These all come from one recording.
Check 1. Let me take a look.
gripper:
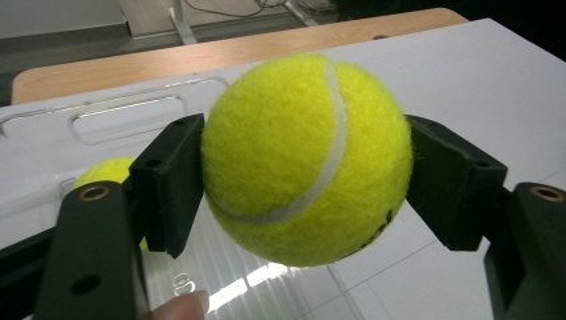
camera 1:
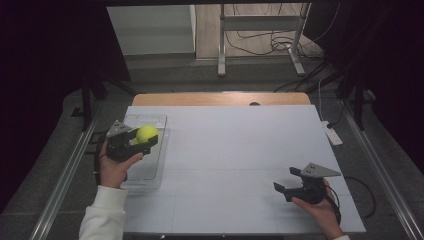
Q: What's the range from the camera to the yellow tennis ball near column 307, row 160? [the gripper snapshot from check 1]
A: 77 millimeters
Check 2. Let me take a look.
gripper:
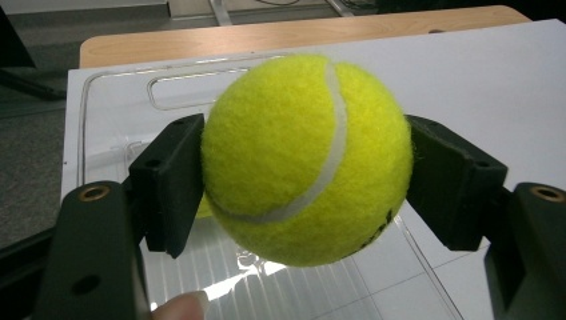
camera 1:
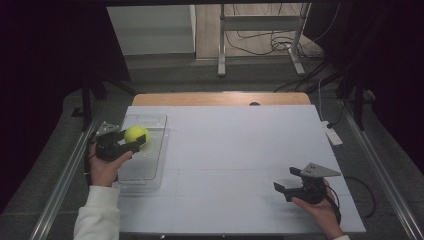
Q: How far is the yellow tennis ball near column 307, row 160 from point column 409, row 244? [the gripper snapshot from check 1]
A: 214 millimeters
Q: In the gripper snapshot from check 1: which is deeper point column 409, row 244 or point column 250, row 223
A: point column 409, row 244
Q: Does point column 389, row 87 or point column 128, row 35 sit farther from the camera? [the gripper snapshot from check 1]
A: point column 128, row 35
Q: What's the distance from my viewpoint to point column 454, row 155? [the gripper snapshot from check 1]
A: 80 millimeters
